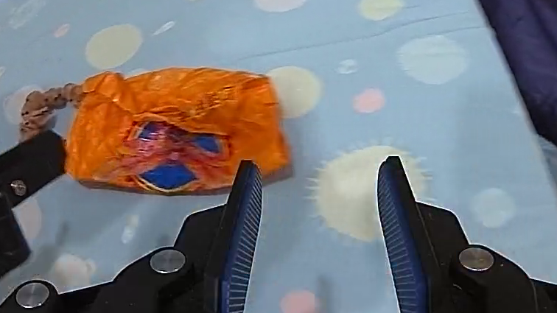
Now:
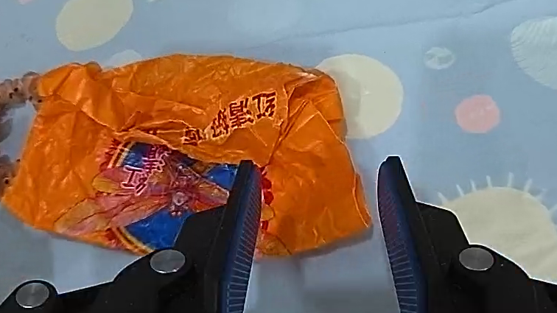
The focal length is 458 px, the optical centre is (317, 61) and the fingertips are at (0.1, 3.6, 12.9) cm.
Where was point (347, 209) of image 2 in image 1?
[275, 155]
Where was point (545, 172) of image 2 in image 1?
[413, 138]
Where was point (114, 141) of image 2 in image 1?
[133, 122]
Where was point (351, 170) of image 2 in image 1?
[278, 133]
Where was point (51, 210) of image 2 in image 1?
[90, 166]
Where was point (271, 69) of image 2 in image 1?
[233, 74]
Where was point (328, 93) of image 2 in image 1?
[266, 87]
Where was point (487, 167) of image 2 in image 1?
[372, 133]
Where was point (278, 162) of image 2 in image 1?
[236, 130]
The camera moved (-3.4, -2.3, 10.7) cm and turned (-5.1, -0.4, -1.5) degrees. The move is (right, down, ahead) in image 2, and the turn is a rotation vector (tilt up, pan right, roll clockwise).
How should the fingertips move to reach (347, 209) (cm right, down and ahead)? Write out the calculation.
In image 1: (275, 155)
Lens distortion: small
Without the rotation = (275, 155) rotated by (5.1, 0.4, 1.5) degrees = (277, 112)
Shift in y = 112 − 209 = -97 px
Pixels from centre = 112 − 61 = 51 px
Depth = (focal length × move down − pixels from centre × move ahead) ÷ shift = (458 × (-2.3) − 51 × 10.7) ÷ (-97) = (-1053.4 − 545.7) ÷ (-97) = -1599.1 ÷ (-97) = 16.5 cm
Right of the camera ≈ 1.1 cm
Down from the camera ≈ 5.5 cm
From the fingertips = (right, down, depth) − fingertips = (1.1, 5.5, 16.5) − (0.1, 3.6, 12.9) = (1.0, 1.9, 3.6) cm
Between the fingers? no
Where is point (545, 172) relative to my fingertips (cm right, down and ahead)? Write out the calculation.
In image 1: (413, 138)
Lens distortion: too large to triangulate
Depth by eye ≈ 16.8 cm
Right of the camera ≈ 9.4 cm
Down from the camera ≈ 4.6 cm
From the fingertips = (right, down, depth) − fingertips = (9.4, 4.6, 16.8) − (0.1, 3.6, 12.9) = (9.3, 1.0, 3.9) cm
Between the fingers? no
